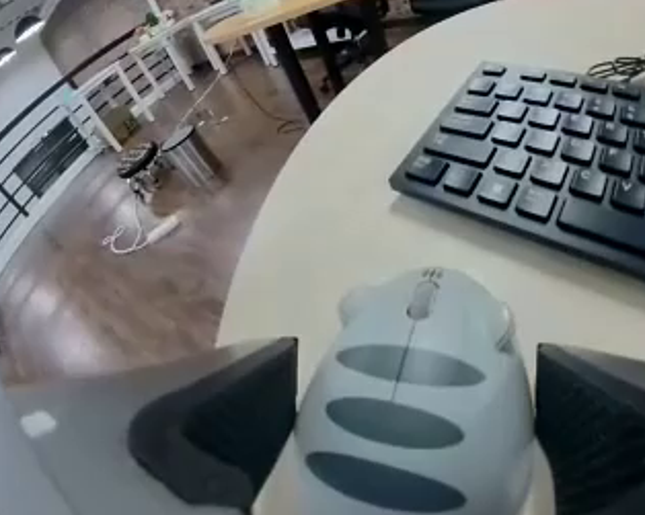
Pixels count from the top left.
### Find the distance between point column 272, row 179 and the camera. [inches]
Its depth is about 61.4 inches.

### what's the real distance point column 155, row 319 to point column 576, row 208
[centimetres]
~149.6 centimetres

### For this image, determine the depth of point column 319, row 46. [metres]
About 1.364 metres.

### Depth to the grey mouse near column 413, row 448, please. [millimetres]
It's 76 millimetres away.

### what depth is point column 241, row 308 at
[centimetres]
It's 16.8 centimetres away.

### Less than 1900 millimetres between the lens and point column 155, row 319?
yes

